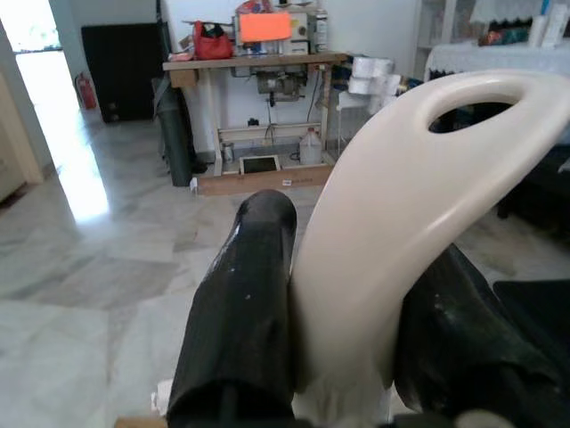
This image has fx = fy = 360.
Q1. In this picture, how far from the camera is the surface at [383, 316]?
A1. ~2.4 inches.

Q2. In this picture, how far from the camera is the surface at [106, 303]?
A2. ~47.4 inches.

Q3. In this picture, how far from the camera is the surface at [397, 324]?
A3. ~2.5 inches.

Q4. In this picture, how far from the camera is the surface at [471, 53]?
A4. ~56.1 inches.

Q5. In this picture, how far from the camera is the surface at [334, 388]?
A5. ~2.5 inches.

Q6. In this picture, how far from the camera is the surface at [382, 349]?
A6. ~2.5 inches.

